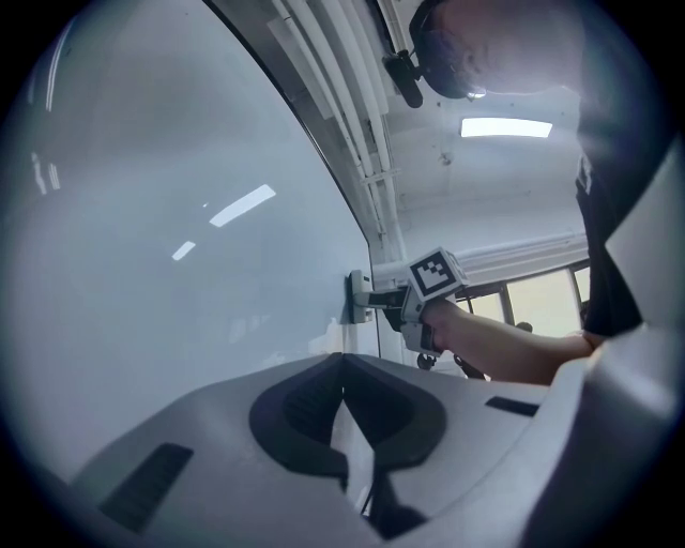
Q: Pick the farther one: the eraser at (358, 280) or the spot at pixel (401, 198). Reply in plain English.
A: When the eraser at (358, 280) and the spot at pixel (401, 198) are compared by camera distance, the farther is the spot at pixel (401, 198).
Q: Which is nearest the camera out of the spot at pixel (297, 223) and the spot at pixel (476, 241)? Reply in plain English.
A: Of the spot at pixel (297, 223) and the spot at pixel (476, 241), the shallower in depth is the spot at pixel (297, 223).
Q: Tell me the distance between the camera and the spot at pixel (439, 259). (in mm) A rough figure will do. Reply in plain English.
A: The distance between the lens and the spot at pixel (439, 259) is 219 millimetres.
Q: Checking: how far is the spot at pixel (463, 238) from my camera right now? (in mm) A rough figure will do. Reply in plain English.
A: In camera coordinates, the spot at pixel (463, 238) has a depth of 2044 millimetres.
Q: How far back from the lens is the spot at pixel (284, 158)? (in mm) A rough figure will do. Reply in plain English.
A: The estimated depth of the spot at pixel (284, 158) from the camera is 194 millimetres.
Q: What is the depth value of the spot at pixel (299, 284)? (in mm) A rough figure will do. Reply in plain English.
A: The spot at pixel (299, 284) is at a depth of 196 millimetres.
